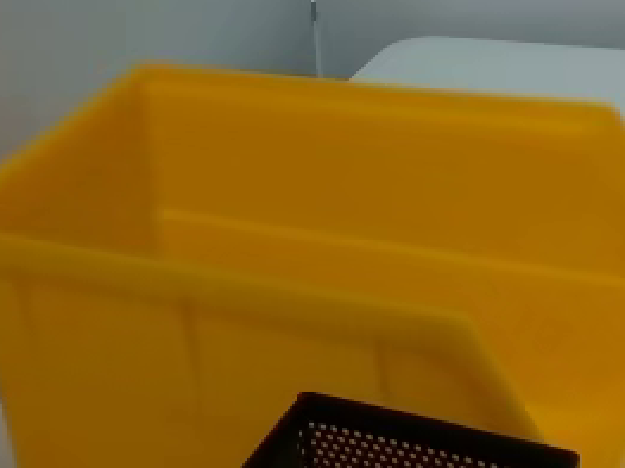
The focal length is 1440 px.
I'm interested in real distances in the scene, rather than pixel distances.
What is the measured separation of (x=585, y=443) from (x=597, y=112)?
11.8cm

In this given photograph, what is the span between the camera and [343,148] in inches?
20.70

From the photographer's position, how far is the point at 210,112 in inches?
21.39

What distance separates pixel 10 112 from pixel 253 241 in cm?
11.8

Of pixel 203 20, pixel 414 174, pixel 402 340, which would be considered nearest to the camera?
pixel 402 340

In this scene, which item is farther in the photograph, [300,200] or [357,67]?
[357,67]

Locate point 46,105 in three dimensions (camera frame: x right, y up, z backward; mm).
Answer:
(-114, 55, -614)

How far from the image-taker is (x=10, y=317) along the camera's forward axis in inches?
18.16

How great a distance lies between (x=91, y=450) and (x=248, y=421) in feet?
0.233

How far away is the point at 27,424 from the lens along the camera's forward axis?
0.488 meters

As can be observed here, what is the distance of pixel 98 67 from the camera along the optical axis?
2.153ft

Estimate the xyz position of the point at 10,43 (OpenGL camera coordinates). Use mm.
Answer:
(-123, 78, -583)

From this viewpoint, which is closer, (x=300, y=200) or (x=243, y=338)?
(x=243, y=338)

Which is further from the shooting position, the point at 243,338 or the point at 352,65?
the point at 352,65

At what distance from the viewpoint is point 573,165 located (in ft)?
1.613

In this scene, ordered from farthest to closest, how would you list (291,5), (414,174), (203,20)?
(291,5)
(203,20)
(414,174)

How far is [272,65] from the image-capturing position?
2.844 feet

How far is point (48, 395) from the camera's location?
47.4 cm

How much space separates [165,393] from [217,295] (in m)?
0.050

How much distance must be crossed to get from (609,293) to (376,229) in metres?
0.084

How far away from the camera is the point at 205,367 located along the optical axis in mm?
433

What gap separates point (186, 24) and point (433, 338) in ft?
1.292

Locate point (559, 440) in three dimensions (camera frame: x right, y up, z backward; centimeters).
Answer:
(8.5, -7.2, -52.3)
